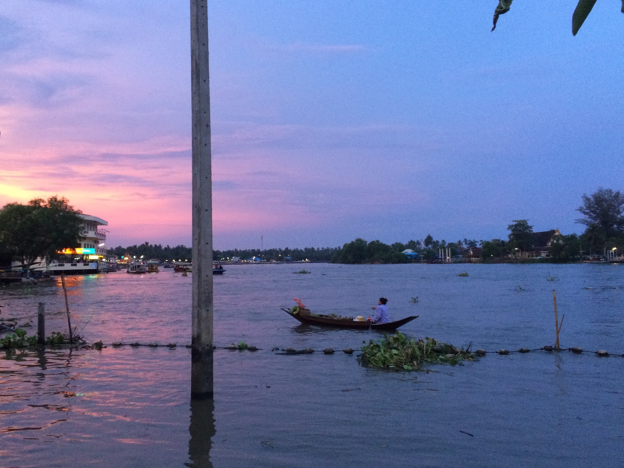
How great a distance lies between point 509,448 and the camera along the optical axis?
6483 millimetres

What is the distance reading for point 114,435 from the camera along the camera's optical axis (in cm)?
668

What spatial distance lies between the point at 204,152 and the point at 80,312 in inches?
980

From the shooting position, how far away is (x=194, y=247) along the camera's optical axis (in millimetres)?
6921

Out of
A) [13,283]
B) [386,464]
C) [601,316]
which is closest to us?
[386,464]

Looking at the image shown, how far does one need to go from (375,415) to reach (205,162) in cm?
444

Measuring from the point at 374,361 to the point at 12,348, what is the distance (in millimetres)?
9468

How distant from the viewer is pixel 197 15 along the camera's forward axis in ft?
22.4

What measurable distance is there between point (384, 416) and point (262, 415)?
5.90ft

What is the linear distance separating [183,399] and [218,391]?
0.82 m

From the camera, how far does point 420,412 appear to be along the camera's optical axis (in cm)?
817

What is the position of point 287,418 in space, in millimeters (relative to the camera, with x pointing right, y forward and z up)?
(-360, 7665, -2665)

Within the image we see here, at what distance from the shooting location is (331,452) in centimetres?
625

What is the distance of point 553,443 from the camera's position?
264 inches

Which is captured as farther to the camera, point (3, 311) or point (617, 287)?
point (617, 287)

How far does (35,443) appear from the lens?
6.30 metres

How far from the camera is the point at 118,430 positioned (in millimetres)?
6874

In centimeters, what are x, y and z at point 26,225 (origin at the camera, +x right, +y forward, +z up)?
(-3234, 5964, 94)

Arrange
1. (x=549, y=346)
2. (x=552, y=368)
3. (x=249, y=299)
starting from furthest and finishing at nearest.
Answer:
(x=249, y=299) → (x=549, y=346) → (x=552, y=368)

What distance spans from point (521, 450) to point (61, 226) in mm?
67514

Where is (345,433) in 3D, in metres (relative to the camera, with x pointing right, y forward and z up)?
(0.44, 7.00, -2.62)

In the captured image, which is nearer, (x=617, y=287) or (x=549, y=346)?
(x=549, y=346)
